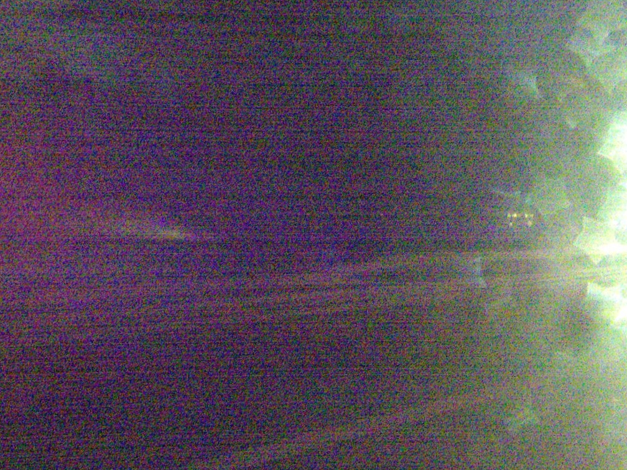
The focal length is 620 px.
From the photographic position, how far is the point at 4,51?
10.1 meters

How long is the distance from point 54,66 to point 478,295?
746 centimetres

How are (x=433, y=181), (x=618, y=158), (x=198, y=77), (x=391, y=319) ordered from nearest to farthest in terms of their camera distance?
(x=391, y=319)
(x=198, y=77)
(x=433, y=181)
(x=618, y=158)

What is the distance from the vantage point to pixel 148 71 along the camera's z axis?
36.0ft

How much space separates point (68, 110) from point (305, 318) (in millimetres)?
6284

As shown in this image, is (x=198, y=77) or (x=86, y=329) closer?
(x=86, y=329)

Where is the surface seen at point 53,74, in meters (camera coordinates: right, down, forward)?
(-3.90, -2.37, 10.01)

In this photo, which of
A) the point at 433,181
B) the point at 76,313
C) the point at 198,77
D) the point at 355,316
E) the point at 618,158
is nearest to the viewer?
the point at 76,313

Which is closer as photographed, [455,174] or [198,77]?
[198,77]

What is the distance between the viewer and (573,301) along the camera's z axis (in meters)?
11.0

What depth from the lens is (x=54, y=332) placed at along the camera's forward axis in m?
6.49

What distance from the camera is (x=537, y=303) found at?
403 inches

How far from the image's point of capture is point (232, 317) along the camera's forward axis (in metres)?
7.38

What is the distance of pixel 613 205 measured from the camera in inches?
1043

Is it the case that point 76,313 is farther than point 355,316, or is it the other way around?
point 355,316

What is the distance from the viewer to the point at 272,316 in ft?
25.3

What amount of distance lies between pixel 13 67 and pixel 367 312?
6581mm

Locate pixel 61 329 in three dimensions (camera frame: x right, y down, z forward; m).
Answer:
(-2.47, 0.91, 6.61)

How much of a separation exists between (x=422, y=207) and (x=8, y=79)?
64.7ft

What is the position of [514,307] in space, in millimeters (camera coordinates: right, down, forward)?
(3336, 1161, 9865)

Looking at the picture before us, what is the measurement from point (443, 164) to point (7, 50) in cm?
1759

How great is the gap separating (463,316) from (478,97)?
1578cm

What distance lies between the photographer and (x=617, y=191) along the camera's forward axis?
26.3 meters
